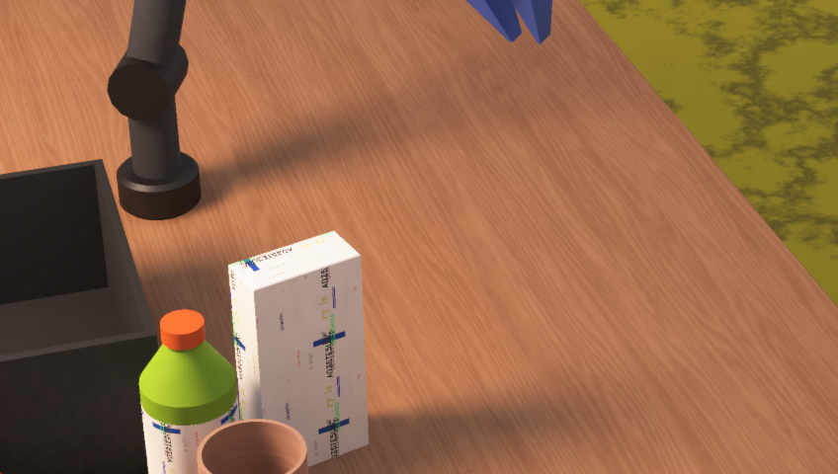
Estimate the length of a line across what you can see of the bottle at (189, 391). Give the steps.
True size ≈ 6.5 cm
Opposite edges: (141, 396), (235, 387)
Apparent size = √((235 - 141)² + (396 - 387)²) = 94 px
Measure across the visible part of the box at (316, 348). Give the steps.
True size ≈ 9.2 cm
Opposite edges: (235, 355), (363, 345)
Apparent size = √((363 - 235)² + (355 - 345)²) = 128 px
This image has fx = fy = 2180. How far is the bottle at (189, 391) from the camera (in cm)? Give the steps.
Depth = focal length × true size / apparent size = 2180 × 6.5 / 94 = 150.7 cm
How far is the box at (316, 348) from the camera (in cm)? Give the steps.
Depth = focal length × true size / apparent size = 2180 × 9.2 / 128 = 156.7 cm
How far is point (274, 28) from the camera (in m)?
2.21
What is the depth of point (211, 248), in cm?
185.8
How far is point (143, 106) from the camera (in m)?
1.84
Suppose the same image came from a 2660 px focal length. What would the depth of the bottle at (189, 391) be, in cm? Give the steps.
Depth = focal length × true size / apparent size = 2660 × 6.5 / 94 = 183.9 cm
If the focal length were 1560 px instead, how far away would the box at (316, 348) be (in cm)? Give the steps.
Depth = focal length × true size / apparent size = 1560 × 9.2 / 128 = 112.1 cm
